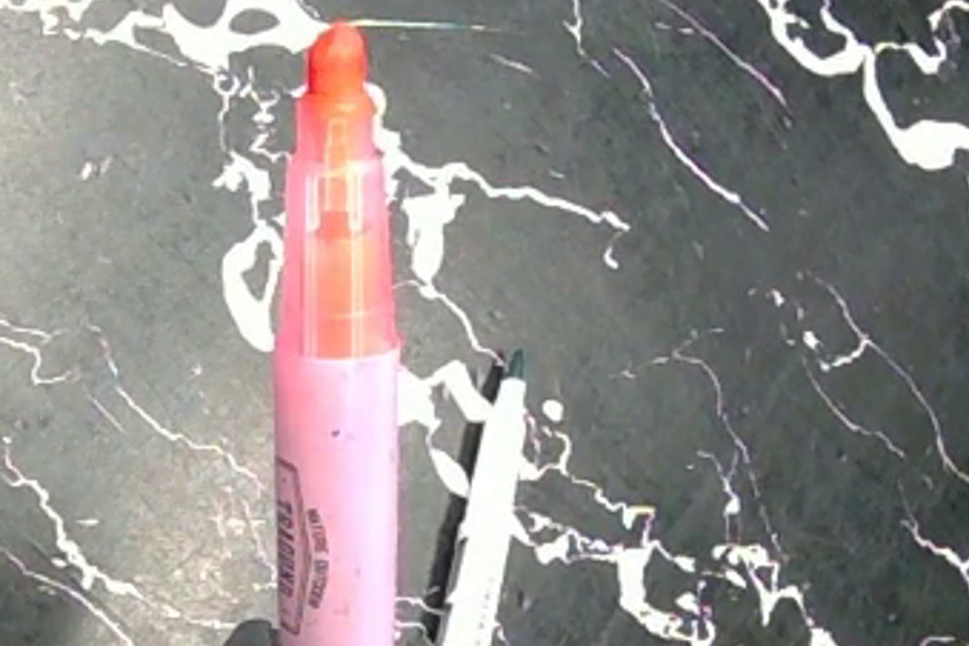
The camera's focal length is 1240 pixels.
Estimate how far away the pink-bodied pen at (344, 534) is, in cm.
11.1
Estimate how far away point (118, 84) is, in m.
0.214
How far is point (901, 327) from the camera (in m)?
0.295
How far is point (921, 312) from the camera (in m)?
0.298
